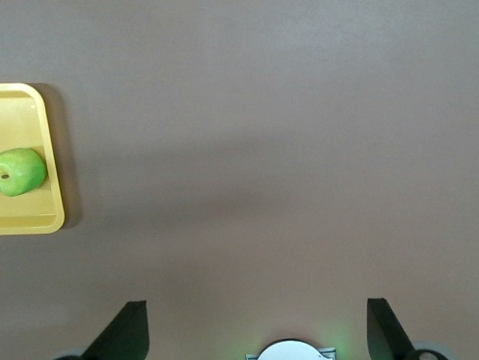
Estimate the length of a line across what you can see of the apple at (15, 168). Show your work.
True size ≈ 7.5 cm
Edge pixels: (7, 149), (25, 192)
Size in pixels = √((25 - 7)² + (192 - 149)²) = 47 px
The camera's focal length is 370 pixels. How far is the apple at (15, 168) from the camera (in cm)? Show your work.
Distance = focal length × true size / size in pixels = 370 × 7.5 / 47 = 59.0 cm
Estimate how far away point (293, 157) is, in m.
0.664
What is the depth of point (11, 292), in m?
0.727
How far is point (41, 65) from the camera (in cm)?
62.0
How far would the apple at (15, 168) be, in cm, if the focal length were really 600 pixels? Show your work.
Distance = focal length × true size / size in pixels = 600 × 7.5 / 47 = 95.7 cm
